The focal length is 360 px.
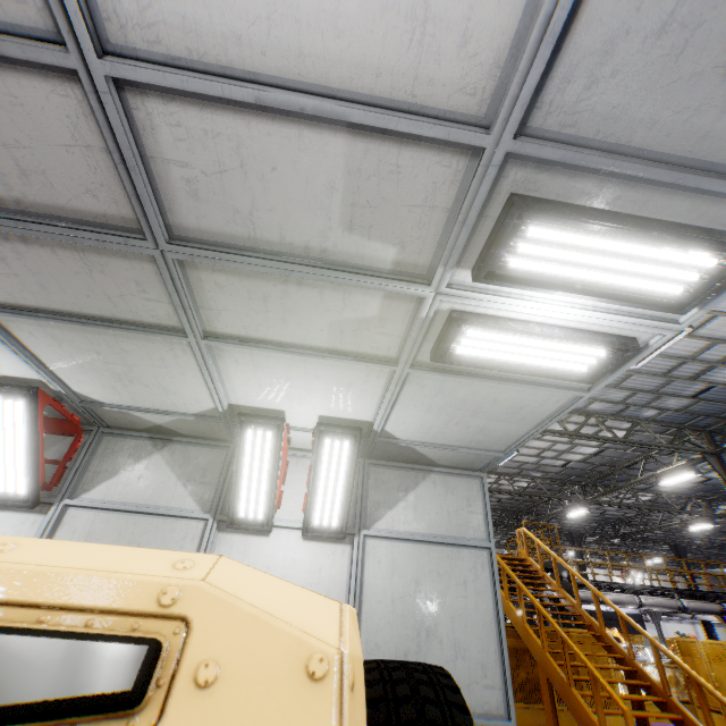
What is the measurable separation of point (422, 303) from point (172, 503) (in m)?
4.50

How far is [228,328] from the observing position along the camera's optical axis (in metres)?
3.33

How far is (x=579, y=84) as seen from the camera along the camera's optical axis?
5.45 ft

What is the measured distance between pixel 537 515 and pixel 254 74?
31155 mm

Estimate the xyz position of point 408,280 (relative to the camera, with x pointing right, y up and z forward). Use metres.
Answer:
(0.34, 0.60, 2.65)

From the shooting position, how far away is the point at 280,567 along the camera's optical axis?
479 centimetres

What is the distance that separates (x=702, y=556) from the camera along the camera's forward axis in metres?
35.7

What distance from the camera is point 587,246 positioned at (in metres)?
2.29

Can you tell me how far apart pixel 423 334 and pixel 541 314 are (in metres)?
0.93

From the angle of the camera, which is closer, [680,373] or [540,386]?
[540,386]

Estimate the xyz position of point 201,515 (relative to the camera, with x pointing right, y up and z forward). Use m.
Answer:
(-2.20, -2.08, 4.95)

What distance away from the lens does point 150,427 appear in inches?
213

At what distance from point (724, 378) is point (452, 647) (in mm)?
12976

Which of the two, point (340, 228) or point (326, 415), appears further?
point (326, 415)

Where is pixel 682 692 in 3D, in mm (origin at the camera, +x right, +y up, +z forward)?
(10577, -10915, 12023)

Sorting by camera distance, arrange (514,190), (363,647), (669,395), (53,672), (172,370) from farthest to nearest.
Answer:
1. (669,395)
2. (363,647)
3. (172,370)
4. (514,190)
5. (53,672)

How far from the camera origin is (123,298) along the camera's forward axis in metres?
3.10

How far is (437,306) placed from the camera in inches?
115

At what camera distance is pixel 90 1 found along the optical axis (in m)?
1.54

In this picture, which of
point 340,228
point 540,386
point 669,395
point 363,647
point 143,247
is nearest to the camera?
point 340,228

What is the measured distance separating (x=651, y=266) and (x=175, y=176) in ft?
9.99

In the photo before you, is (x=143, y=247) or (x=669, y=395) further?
(x=669, y=395)

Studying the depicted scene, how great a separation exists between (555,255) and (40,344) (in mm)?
4827
